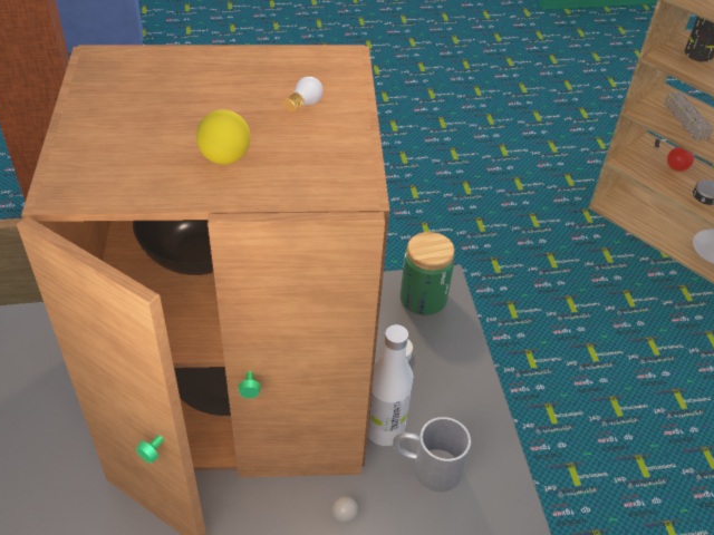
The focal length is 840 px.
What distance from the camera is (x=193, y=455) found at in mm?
1216

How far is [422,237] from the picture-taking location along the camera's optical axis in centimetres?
137.6

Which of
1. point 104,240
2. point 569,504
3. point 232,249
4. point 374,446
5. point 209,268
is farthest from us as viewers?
point 569,504

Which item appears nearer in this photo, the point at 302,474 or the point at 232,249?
the point at 232,249

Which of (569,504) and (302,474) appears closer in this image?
(302,474)

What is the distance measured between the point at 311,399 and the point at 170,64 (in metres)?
0.45

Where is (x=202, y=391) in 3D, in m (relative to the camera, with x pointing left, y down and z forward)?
(0.238, 0.191, 1.284)

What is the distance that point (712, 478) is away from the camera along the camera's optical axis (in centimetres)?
214.0

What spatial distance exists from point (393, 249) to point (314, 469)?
1.50 meters

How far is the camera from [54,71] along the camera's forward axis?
224.4cm

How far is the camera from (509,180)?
290.1 cm

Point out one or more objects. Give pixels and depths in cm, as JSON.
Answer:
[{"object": "mug", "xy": [442, 445], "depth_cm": 123.8}, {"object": "bulb", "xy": [305, 94], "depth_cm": 94.7}, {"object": "ball", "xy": [223, 136], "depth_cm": 85.2}]

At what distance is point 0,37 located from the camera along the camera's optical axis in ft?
7.04

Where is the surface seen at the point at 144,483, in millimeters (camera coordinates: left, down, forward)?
(279, 284, 1095)

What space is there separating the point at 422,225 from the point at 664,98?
0.84 m

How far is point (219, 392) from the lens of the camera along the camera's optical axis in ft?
4.22

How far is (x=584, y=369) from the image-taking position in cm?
235.8

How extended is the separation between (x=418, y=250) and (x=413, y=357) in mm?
175
